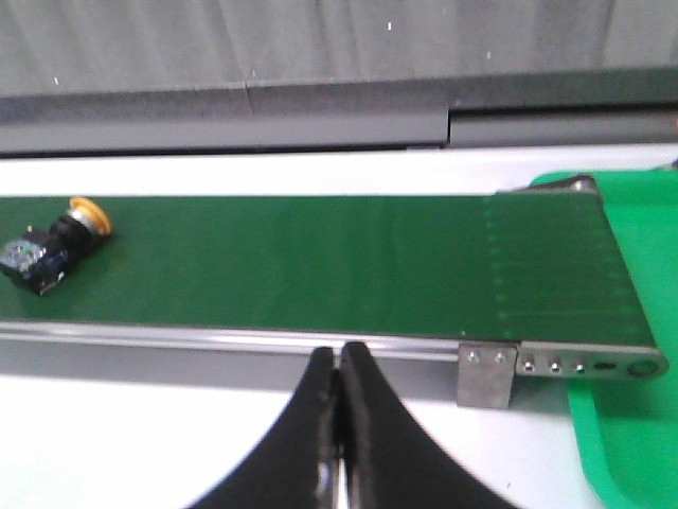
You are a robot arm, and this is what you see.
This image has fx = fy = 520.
Q1. Does dragging the metal bracket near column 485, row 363 rightward take it away from the middle of the image?
[1] no
[2] yes
A1. 2

Q2. For a person standing where the camera is and facing the same way, which hand, right or left, is farther from the metal bracket?
[1] left
[2] right
A2. 1

